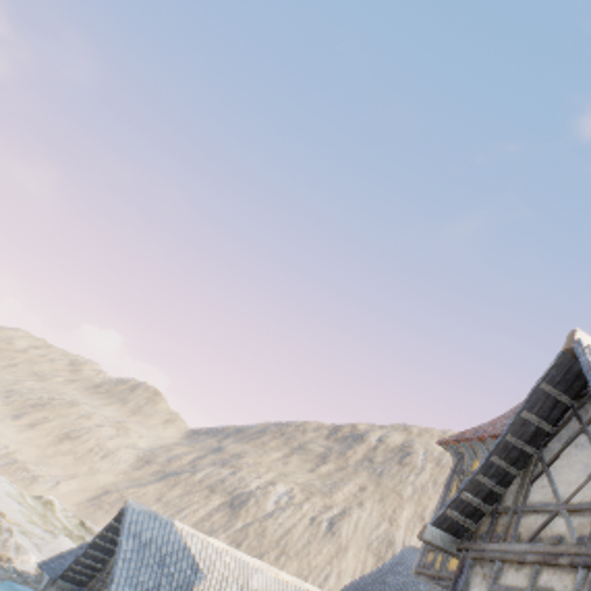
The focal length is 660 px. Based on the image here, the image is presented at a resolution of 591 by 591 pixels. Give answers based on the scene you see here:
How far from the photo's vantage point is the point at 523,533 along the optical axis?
8.32 meters

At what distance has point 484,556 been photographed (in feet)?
28.7

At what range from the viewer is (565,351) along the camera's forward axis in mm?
8779

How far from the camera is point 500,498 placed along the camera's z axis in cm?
929

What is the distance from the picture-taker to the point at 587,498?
7525 mm

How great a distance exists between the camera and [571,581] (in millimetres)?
6919

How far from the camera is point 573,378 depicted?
29.2 feet

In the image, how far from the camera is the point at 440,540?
9617 millimetres
